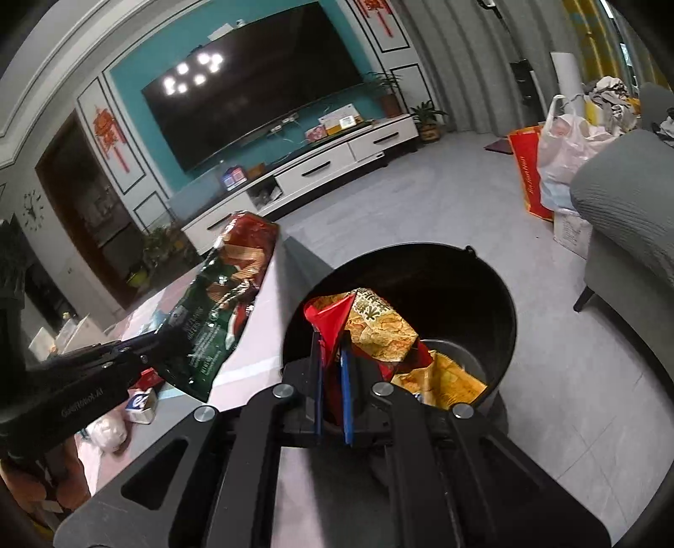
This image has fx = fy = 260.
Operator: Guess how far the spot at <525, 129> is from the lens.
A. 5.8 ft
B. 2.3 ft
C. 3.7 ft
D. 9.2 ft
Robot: B.
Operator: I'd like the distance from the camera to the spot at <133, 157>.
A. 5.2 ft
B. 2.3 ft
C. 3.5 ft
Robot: A.
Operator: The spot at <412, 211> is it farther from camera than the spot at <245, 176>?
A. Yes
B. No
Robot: B.
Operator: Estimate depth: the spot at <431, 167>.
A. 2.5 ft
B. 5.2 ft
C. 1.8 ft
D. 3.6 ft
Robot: B.
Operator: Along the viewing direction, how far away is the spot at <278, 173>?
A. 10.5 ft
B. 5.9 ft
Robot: B.
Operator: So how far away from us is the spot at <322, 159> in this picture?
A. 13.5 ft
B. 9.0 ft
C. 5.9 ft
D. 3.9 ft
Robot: C.
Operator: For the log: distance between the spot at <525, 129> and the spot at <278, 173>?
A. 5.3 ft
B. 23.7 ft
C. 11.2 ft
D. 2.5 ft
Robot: A.
